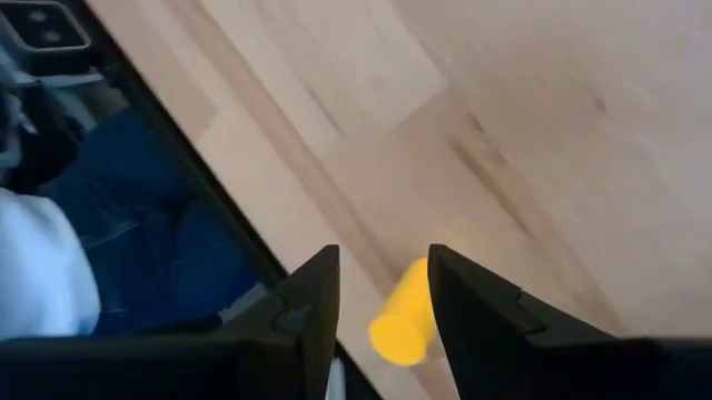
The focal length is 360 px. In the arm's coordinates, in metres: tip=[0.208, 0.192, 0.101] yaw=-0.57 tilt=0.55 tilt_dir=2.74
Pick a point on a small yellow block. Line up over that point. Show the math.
Small yellow block: pixel (403, 315)
Going straight down, the gripper lands at: (477, 163)
Offset right in the picture ≈ -0.011 m
Offset up in the picture ≈ -0.059 m
Picture right, in the arm's axes = (cos(yaw), sin(yaw)) = (cos(-0.57), sin(-0.57)) = (0.842, -0.540)
Picture up, in the arm's axes = (-sin(yaw), cos(yaw)) = (0.540, 0.842)
Move = offset right · picture right + offset up · picture up = -0.011 · (0.842, -0.540) + (-0.059) · (0.540, 0.842) = (-0.041, -0.044) m
Target = tip + move = (0.208, 0.192) + (-0.041, -0.044) = (0.167, 0.148) m
Length of the move = √((-0.041)² + (-0.044)²) = 0.060 m
Already lined up (within 0.02 m)? 0.060 ≥ 0.02, so no
